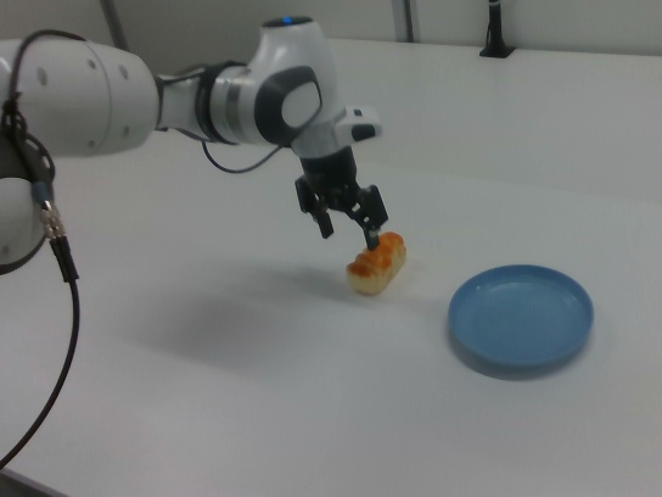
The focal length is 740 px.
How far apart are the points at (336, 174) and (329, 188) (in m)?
0.023
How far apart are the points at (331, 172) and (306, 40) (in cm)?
18.6
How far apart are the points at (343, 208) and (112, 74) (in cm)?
43.9
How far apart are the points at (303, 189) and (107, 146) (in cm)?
42.5
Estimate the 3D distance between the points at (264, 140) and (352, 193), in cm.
18.4
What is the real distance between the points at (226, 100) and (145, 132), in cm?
17.7
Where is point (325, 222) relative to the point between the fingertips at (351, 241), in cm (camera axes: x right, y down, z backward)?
-4.0, -2.9, -1.3
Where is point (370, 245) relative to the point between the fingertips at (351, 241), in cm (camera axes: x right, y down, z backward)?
3.0, 0.3, 4.2
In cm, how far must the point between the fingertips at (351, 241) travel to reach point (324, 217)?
5.6
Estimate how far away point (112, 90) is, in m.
0.674
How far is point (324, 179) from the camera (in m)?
1.017
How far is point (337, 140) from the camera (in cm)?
98.8
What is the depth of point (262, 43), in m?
0.913
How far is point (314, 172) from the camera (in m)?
1.016
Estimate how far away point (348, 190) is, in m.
1.036
